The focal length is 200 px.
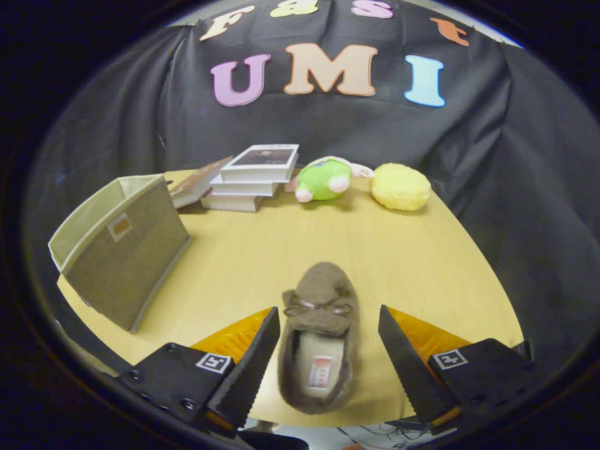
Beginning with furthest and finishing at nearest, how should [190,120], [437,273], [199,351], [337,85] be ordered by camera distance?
1. [190,120]
2. [337,85]
3. [437,273]
4. [199,351]

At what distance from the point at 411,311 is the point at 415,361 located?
0.778 ft

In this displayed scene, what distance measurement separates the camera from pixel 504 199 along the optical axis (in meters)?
0.522

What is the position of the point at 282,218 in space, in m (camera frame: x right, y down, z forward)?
(-0.042, -0.017, 0.473)

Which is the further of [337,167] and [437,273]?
[337,167]

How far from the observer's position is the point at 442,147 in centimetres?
64.8

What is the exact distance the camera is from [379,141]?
2.350 ft

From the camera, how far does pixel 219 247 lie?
396mm

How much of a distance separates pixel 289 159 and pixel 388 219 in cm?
30.4

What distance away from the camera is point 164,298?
0.925ft

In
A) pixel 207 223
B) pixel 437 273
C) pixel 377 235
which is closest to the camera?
pixel 437 273

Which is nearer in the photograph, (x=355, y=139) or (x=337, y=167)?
(x=337, y=167)

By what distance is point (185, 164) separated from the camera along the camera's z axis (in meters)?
0.937

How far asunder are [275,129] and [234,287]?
74.6 centimetres

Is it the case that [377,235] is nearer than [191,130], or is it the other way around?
[377,235]

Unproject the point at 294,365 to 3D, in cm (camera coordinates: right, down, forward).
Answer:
(-1.5, 17.7, 17.5)

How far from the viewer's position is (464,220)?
30.54 inches

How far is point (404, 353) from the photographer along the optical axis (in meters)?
0.077

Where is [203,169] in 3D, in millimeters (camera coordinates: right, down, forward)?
(-354, -229, 659)

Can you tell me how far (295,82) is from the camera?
636 mm

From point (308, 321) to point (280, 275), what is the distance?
0.152 meters

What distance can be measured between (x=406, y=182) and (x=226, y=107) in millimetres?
834

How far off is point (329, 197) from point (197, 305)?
1.335ft
